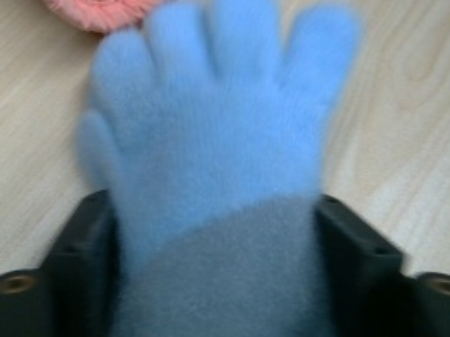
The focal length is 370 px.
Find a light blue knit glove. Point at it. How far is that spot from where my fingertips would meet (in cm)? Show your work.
Where the fingertips would meet: at (208, 216), depth ≈ 11.2 cm
Light blue knit glove: at (213, 100), depth ≈ 9.6 cm
Forward = object depth − fingertip depth = 9.6 − 11.2 = -1.6 cm
Right of the fingertips ≈ 0.0 cm
Down from the fingertips ≈ -3.1 cm
Distance = √(forward² + right² + down²) = √((-1.6)² + 0.0² + (-3.1)²) = 3.5 cm
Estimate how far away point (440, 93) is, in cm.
13.5
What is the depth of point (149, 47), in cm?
10.6
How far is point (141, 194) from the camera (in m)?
0.09
